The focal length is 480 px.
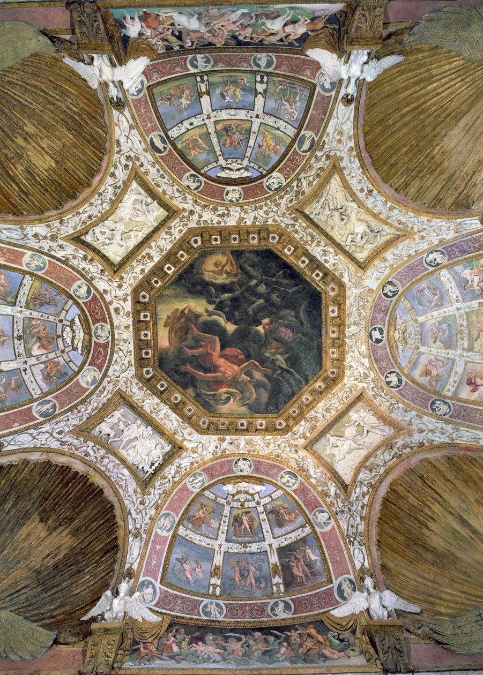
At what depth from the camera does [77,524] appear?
1276cm

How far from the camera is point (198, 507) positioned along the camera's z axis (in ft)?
47.6

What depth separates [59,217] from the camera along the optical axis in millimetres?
12648

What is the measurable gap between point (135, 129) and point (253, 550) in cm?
1207

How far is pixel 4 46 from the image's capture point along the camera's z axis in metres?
9.26

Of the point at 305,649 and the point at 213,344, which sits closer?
the point at 305,649

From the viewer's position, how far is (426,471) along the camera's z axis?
42.1ft

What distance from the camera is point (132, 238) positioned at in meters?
13.7

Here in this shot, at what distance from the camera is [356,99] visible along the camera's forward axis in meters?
11.3

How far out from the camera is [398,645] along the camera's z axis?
10875 mm

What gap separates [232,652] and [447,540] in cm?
601

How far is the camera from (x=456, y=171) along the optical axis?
1188 centimetres

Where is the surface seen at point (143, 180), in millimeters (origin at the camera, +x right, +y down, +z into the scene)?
(-2602, -4196, 12883)

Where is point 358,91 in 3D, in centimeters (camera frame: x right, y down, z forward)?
(271, -570, 1120)

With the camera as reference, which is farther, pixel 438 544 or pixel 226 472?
pixel 226 472

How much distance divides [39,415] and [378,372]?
974cm

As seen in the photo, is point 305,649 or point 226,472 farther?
point 226,472

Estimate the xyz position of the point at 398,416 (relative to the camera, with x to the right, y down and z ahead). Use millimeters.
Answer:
(4476, 2253, 13766)

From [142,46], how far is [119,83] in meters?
1.05

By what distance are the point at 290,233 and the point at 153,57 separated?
18.3 ft

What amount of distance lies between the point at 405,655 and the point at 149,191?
12817 mm
